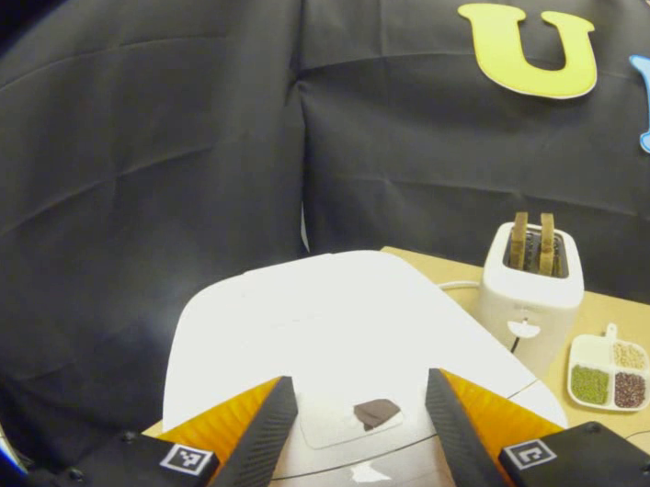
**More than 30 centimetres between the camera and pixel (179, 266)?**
Yes.

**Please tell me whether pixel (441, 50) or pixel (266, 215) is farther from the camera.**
Pixel (266, 215).

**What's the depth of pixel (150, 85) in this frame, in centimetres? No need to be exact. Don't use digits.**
Fifty-four centimetres.

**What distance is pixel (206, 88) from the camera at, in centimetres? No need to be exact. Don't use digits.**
Sixty-five centimetres.

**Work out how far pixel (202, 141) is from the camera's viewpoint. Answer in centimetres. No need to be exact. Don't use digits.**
Seventy centimetres.

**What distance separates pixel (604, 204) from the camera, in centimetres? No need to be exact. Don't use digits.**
Forty-two centimetres.

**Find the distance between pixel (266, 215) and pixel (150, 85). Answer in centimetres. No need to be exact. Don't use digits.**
Fifty-seven centimetres.

